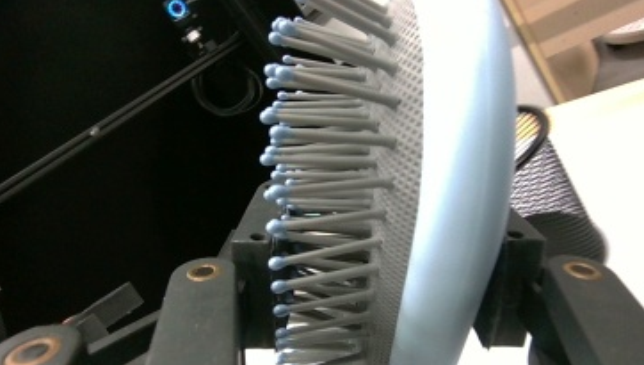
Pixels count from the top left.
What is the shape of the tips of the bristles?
The tips of the bristles are small and rounded, like little balls.

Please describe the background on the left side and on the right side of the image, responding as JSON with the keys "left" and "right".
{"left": "mostly black and dark", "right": "a pale, light-coloured surface"}

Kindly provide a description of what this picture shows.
The picture shows a close view of a light blue hairbrush with grey bristles between the dark jaws of a gripper, with a dark area to the left and a pale surface to the right.

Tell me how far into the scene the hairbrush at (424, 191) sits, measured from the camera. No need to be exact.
61 millimetres

